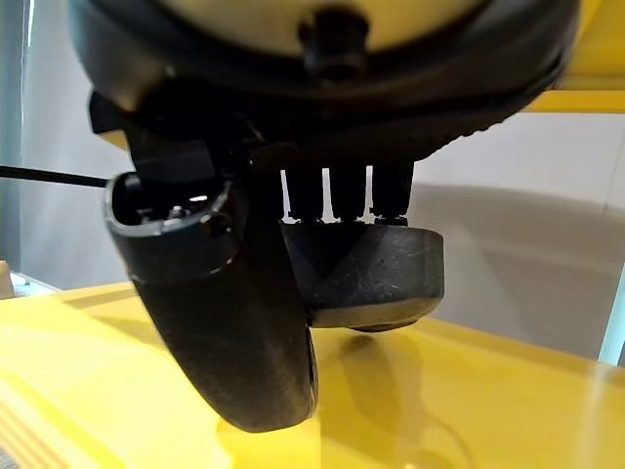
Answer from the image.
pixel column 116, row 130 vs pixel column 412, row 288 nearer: pixel column 116, row 130
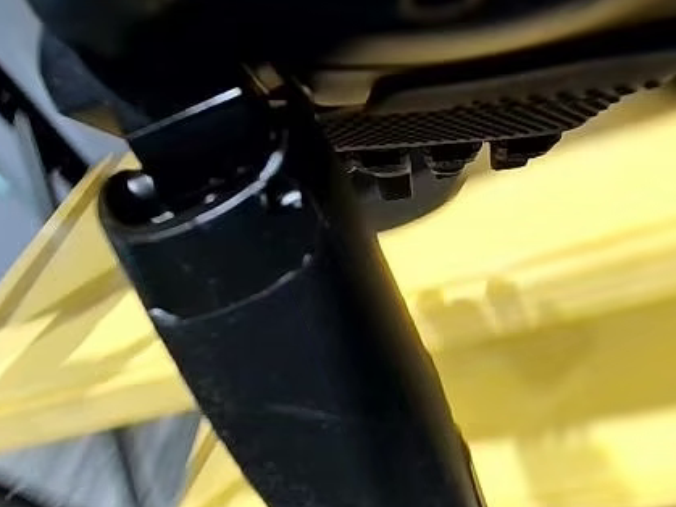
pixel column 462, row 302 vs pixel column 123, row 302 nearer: pixel column 462, row 302
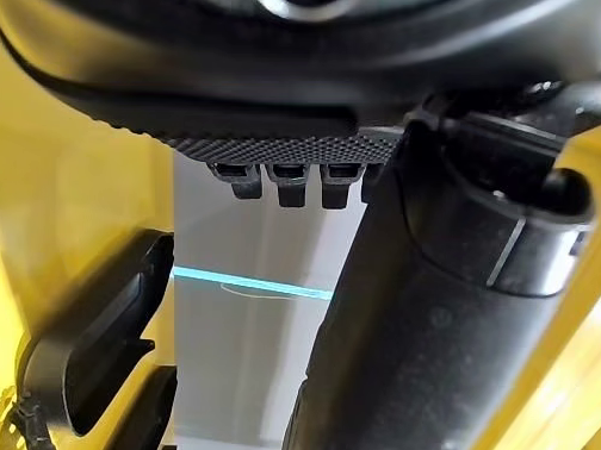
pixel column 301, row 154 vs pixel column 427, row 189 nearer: pixel column 427, row 189
